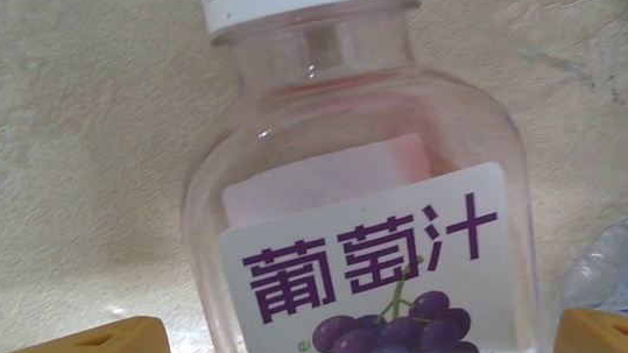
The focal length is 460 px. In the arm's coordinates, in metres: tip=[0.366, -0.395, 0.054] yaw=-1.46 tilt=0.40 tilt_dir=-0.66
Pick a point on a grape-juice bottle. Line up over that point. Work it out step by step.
Grape-juice bottle: pixel (371, 241)
Spot straight below the gripper: (358, 332)
Gap right in the picture ~ -0.001 m
Gap up in the picture ~ 0.023 m
Picture right, in the arm's axes = (cos(yaw), sin(yaw)) = (cos(-1.46), sin(-1.46)) = (0.111, -0.994)
Picture up, in the arm's axes = (-sin(yaw), cos(yaw)) = (0.994, 0.111)
Move = gap right * picture right + gap up * picture up = -0.001 * (0.111, -0.994) + 0.023 * (0.994, 0.111) = (0.023, 0.004) m
Target = tip + move = (0.366, -0.395) + (0.023, 0.004) = (0.389, -0.391) m
Length of the move = sqrt(0.023**2 + 0.004**2) = 0.023 m
Lined up before the move (within 0.02 m)? 0.023 >= 0.02, so no
